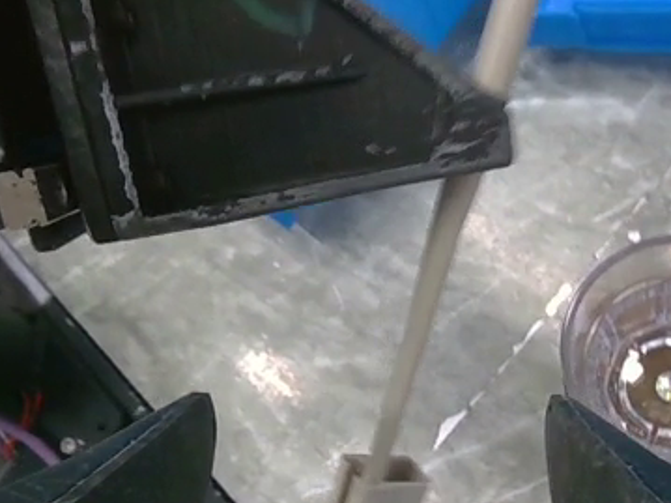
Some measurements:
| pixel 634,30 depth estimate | 0.371 m. |
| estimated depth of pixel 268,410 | 0.428 m. |
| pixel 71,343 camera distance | 0.498 m. |
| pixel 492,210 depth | 0.412 m. |
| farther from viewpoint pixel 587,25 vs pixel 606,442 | Pixel 587,25. |
